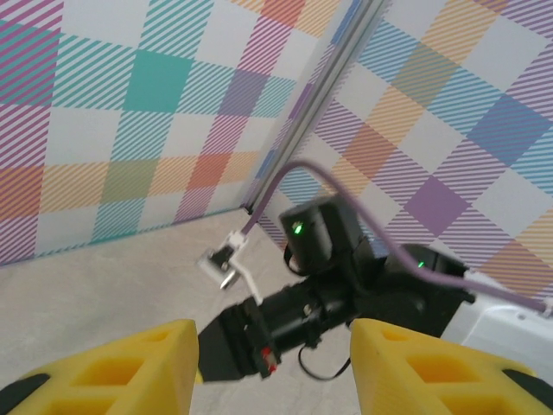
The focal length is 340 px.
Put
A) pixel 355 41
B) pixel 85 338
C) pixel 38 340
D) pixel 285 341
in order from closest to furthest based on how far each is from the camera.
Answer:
pixel 285 341
pixel 38 340
pixel 85 338
pixel 355 41

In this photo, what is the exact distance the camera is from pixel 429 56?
2.030ft

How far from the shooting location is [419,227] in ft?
2.238

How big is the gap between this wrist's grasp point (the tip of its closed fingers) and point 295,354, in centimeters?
56.8

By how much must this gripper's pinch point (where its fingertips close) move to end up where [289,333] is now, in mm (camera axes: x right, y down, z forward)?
(15, 79, 218)

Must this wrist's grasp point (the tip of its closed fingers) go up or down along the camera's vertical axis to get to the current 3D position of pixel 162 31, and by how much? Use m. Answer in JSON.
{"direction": "up", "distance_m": 0.259}

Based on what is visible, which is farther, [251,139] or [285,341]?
[251,139]

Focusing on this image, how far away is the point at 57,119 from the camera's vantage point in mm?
411

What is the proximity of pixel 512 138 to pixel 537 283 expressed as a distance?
0.251 m

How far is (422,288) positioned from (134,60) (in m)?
0.417

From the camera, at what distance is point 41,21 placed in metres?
0.334

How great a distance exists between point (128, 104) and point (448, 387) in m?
0.496

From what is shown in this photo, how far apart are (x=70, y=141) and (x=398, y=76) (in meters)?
0.581

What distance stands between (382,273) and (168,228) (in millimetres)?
509

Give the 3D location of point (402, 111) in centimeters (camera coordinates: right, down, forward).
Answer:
(25.7, -19.2, 66.5)

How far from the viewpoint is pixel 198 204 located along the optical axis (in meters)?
0.753

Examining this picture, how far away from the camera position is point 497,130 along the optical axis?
574 mm

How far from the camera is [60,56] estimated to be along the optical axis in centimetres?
36.7

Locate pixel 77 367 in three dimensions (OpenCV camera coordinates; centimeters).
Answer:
(-3.9, 3.2, 6.7)

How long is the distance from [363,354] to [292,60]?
2.087 feet

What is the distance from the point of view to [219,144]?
2.181 ft

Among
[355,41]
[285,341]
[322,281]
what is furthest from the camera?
[355,41]

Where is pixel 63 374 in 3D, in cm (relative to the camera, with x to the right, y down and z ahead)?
(-4.0, 3.2, 6.4)

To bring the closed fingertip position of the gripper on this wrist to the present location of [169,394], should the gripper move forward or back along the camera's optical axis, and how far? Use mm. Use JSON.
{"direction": "back", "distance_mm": 22}

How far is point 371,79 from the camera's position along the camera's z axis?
69.1 centimetres

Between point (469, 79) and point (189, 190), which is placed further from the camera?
point (189, 190)

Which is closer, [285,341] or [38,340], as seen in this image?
[285,341]
